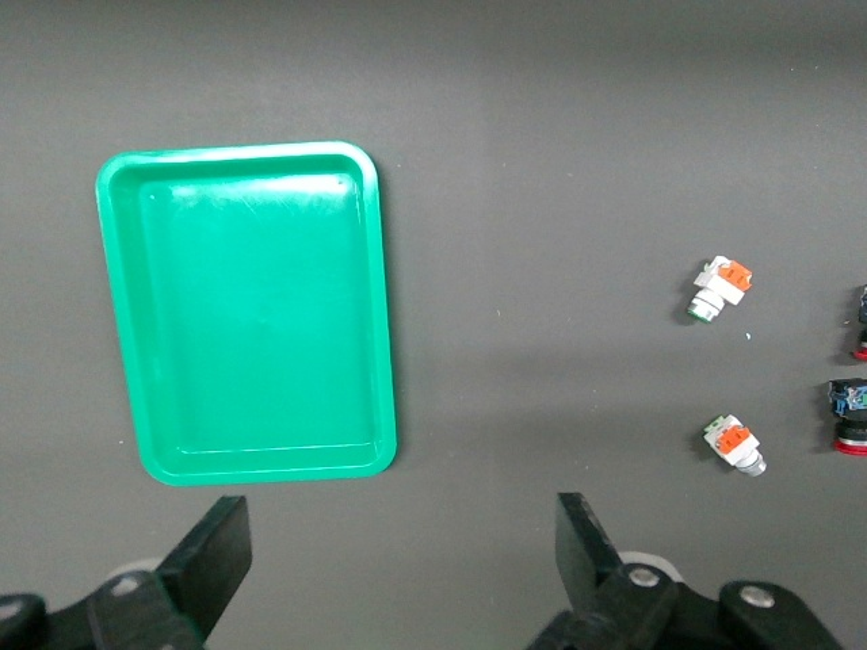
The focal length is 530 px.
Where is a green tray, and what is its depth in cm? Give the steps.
Pixel: (245, 249)
Endpoints: (234, 146), (258, 481)
Span in pixels = √((258 - 234)² + (481 - 146)²) = 336 px
Physical span ≈ 33.2 cm
Depth = focal length · physical span / span in pixels = 530 · 33.2 / 336 = 52.4 cm
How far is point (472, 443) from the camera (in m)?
0.565
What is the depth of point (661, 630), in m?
0.093
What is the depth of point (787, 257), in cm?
53.1
